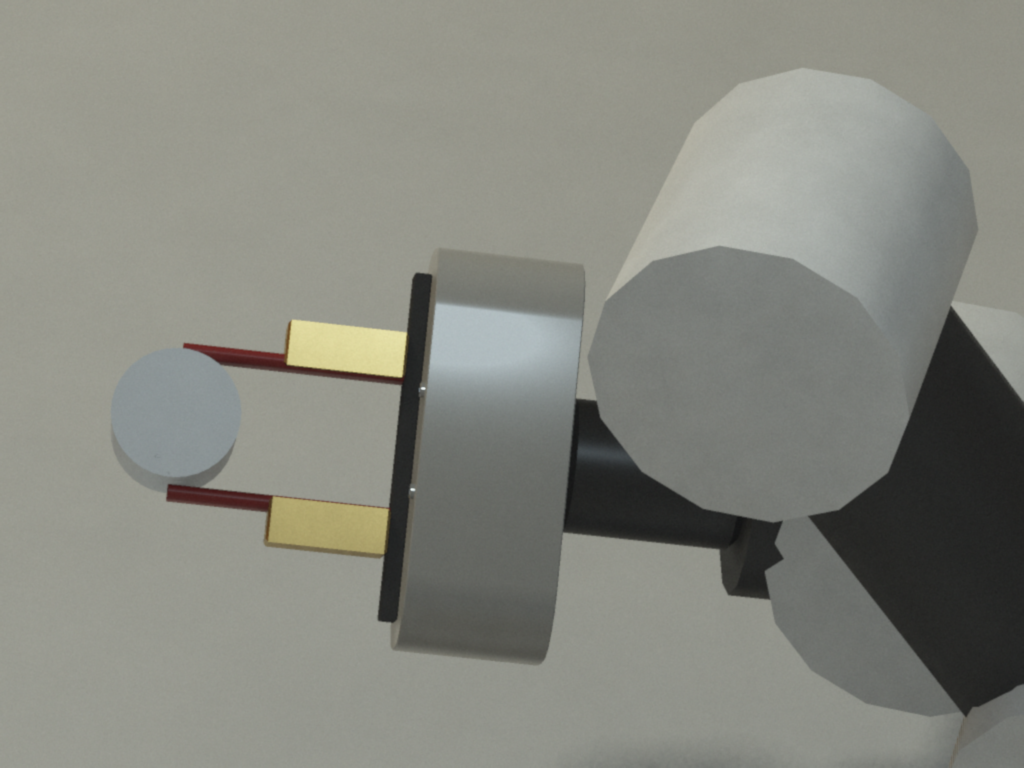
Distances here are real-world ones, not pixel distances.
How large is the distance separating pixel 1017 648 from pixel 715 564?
0.284 meters

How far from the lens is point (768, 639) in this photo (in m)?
1.415

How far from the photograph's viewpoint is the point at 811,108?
117.0 cm

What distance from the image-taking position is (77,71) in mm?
1747

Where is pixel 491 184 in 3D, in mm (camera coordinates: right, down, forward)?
(-9, -88, 1672)

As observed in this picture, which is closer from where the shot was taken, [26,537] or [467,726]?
[467,726]

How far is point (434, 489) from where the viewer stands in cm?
125.2

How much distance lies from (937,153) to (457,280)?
176mm

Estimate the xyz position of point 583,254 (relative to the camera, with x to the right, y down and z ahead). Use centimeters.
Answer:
(3.1, -5.5, 162.7)

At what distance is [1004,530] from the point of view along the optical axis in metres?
1.166

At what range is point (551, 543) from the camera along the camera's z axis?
1.253 meters

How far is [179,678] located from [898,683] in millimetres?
277

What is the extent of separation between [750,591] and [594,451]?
0.239 feet

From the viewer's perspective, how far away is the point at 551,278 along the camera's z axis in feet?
4.167

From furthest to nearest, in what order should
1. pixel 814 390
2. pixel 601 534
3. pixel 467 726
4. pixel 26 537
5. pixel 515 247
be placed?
pixel 515 247, pixel 26 537, pixel 467 726, pixel 601 534, pixel 814 390

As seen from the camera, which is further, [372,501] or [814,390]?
[372,501]

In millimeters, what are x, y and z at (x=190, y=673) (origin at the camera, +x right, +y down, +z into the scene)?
(-118, 106, 1396)

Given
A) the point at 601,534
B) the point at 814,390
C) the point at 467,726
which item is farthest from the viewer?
the point at 467,726

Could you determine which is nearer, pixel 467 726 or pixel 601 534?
pixel 601 534

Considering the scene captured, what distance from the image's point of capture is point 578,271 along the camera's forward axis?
4.185ft

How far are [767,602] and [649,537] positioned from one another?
16.3 cm

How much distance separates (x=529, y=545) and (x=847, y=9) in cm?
61.5

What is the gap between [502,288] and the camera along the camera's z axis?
4.149 ft
